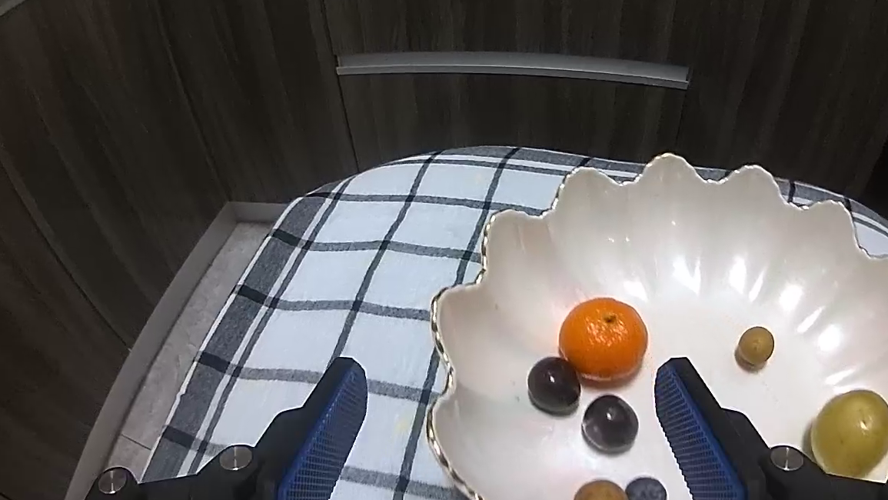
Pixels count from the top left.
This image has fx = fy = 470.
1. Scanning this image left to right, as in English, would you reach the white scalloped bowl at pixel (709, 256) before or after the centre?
After
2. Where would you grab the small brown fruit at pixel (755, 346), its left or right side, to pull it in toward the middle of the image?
Left
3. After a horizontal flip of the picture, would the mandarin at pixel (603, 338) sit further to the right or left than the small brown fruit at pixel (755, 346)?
Right
